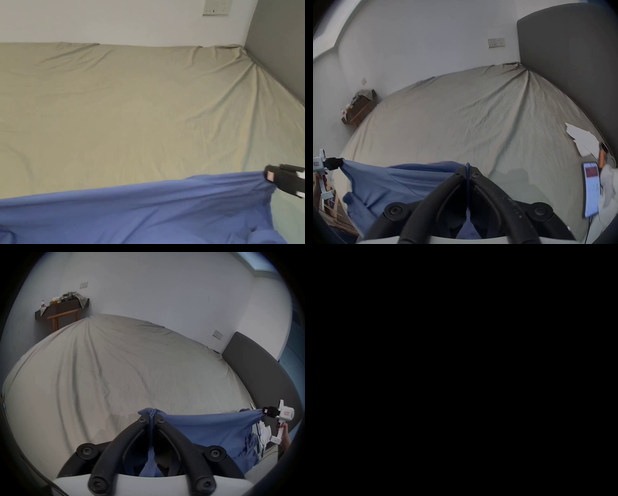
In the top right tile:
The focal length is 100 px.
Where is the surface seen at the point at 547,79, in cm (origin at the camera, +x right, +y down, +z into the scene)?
(53.9, -28.2, 50.1)

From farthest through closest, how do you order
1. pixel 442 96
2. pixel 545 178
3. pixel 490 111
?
pixel 442 96
pixel 490 111
pixel 545 178

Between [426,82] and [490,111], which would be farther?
[426,82]

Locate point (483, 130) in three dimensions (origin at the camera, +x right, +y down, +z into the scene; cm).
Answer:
(6.2, 3.0, 35.4)

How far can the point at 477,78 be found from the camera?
0.78 metres

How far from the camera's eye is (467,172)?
0.09 m

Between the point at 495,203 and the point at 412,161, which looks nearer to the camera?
the point at 495,203

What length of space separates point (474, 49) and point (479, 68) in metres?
0.23

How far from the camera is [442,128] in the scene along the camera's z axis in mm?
417

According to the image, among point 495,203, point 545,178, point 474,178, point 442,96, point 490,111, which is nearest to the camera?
point 495,203

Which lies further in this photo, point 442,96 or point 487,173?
point 442,96

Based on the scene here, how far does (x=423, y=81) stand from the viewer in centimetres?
120.3

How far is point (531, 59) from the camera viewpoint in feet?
2.10

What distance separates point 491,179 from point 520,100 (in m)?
0.38

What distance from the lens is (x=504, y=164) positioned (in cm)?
24.4

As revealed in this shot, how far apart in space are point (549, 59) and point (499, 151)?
2.089 feet

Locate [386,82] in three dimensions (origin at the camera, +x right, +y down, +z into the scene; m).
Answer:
(-1.236, -0.615, 1.224)

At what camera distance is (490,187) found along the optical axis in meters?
0.07

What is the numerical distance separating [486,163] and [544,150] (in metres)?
0.18

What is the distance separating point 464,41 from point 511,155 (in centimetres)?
114.8

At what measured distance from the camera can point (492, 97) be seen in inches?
20.09

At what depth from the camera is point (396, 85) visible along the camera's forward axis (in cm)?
126.3

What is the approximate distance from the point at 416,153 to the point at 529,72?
990 mm
